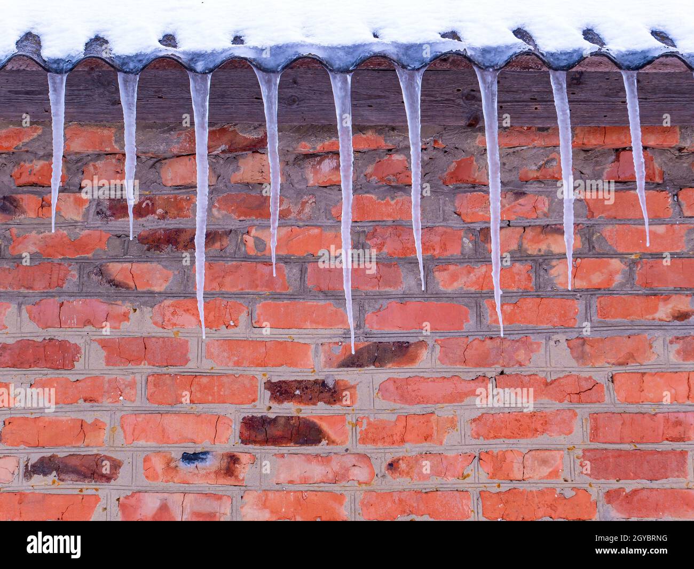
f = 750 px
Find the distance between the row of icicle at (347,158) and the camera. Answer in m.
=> 1.501 m
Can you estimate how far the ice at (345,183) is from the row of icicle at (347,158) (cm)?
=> 5.0 cm
